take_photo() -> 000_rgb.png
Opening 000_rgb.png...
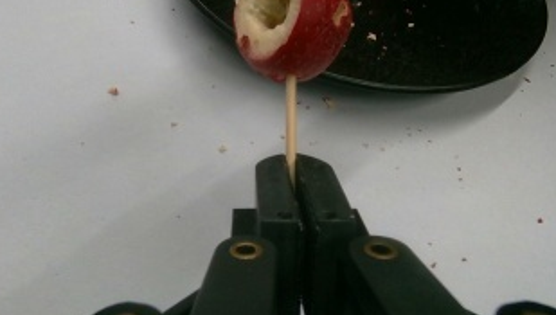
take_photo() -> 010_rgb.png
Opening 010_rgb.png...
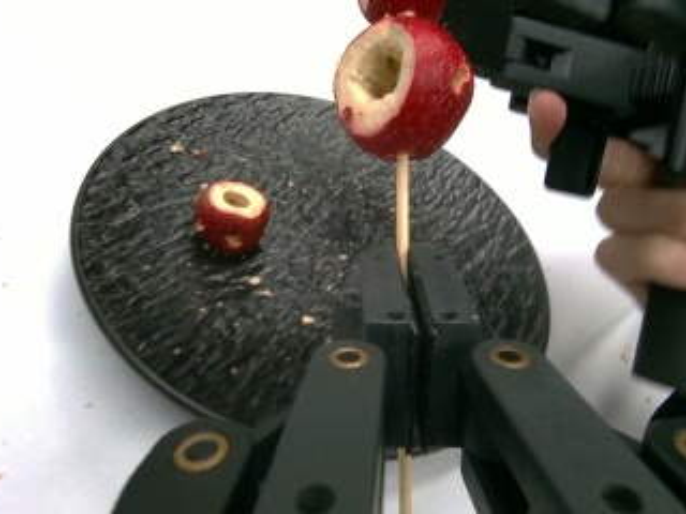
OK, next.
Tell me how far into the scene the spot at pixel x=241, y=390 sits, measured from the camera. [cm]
~14.8 cm

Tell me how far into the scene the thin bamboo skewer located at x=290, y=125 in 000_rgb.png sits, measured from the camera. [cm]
~10.6 cm

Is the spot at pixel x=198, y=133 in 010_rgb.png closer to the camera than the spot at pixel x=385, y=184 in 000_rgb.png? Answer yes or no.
No

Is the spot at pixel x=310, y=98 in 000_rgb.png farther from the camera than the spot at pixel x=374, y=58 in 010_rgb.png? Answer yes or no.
Yes

